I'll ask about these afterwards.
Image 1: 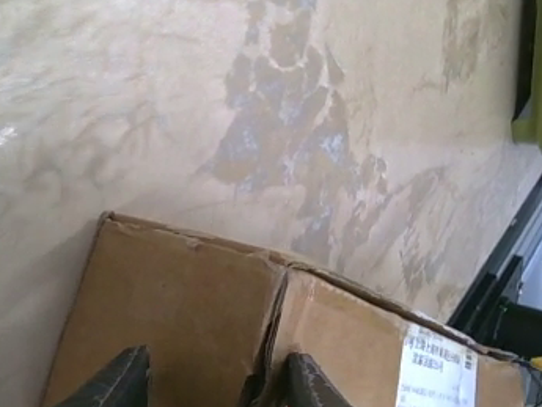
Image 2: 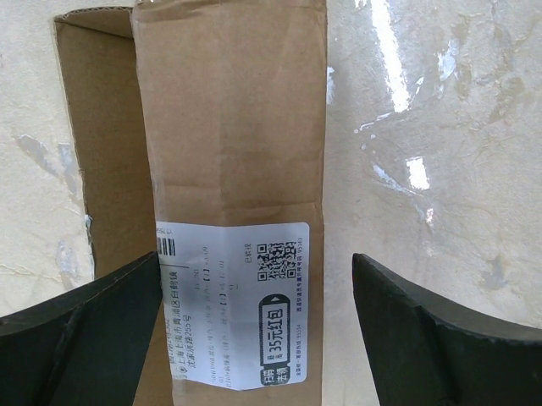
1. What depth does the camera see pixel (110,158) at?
0.150 metres
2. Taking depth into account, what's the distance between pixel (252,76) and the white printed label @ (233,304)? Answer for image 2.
0.087 metres
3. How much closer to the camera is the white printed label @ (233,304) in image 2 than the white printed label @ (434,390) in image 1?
0.075 metres
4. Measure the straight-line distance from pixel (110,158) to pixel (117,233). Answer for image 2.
0.035 metres
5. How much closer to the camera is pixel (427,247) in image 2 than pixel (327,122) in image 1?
0.082 metres
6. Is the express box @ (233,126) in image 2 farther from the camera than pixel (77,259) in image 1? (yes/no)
No
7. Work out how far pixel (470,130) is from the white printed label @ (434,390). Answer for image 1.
0.311 metres
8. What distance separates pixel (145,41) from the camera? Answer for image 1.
0.184 metres
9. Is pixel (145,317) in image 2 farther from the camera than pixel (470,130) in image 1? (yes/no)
No
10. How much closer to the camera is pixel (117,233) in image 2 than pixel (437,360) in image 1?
0.052 metres
